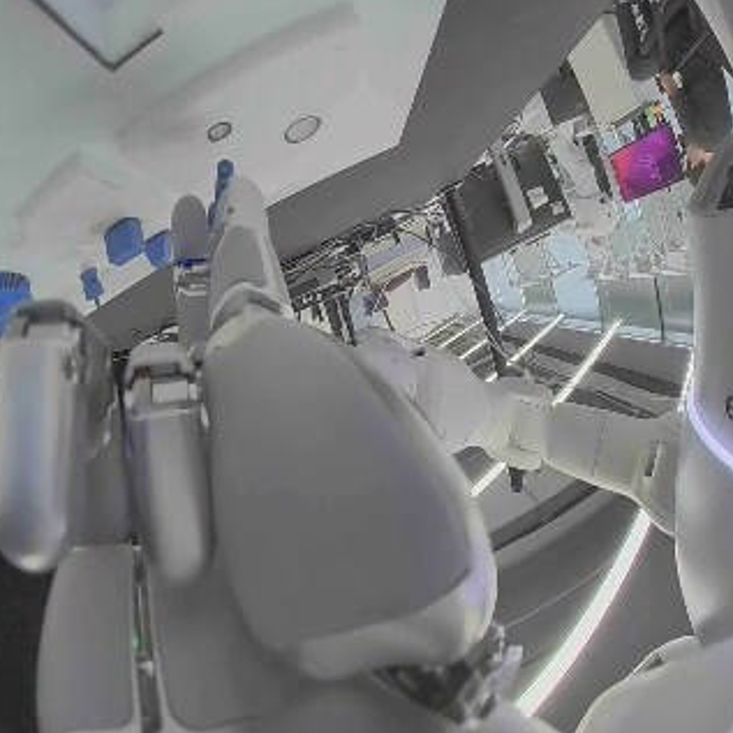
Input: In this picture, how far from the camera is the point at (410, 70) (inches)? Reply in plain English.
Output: The point at (410, 70) is at a depth of 5.9 in.
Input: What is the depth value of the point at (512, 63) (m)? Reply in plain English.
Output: The point at (512, 63) appears at a camera distance of 0.186 m.
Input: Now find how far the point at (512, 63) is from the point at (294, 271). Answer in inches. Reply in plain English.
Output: The 3D distance between the point at (294, 271) and the point at (512, 63) comes to 18.0 in.
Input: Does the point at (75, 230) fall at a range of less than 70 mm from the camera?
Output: Nope.
